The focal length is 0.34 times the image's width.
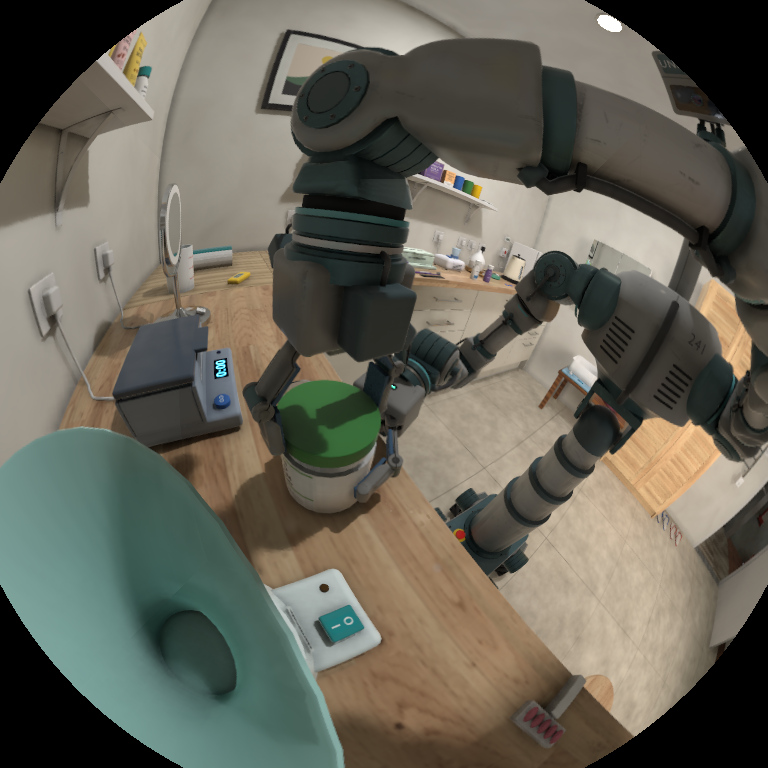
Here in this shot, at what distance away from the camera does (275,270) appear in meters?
0.129

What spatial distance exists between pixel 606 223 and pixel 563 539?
260.1cm

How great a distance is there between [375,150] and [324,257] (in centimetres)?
5.5

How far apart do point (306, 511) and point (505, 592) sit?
1.241m

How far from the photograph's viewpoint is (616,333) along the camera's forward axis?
29.4cm

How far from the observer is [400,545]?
226 millimetres

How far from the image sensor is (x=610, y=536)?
3.575 ft

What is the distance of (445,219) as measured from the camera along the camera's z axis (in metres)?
1.523

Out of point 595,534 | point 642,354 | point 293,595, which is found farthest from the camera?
point 595,534

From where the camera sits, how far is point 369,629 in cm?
13.8

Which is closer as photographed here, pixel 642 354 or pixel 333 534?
pixel 333 534

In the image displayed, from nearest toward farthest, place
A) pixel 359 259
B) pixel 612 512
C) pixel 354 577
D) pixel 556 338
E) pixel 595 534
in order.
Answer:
1. pixel 359 259
2. pixel 354 577
3. pixel 595 534
4. pixel 612 512
5. pixel 556 338

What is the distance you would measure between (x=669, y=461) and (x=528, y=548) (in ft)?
4.906

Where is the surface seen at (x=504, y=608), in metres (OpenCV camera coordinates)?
(0.122, 0.227, 0.174)

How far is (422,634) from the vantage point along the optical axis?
0.153 metres

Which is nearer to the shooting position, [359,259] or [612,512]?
[359,259]

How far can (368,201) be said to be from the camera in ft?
0.314

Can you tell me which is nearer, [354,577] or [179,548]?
[179,548]

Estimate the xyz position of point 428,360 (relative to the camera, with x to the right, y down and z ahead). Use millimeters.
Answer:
(59, -31, 342)

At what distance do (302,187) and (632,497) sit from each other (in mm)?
2753

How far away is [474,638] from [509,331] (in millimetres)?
546

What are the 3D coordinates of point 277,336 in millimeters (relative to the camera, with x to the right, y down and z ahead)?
(-211, -94, 483)

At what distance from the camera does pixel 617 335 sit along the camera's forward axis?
29.1 cm
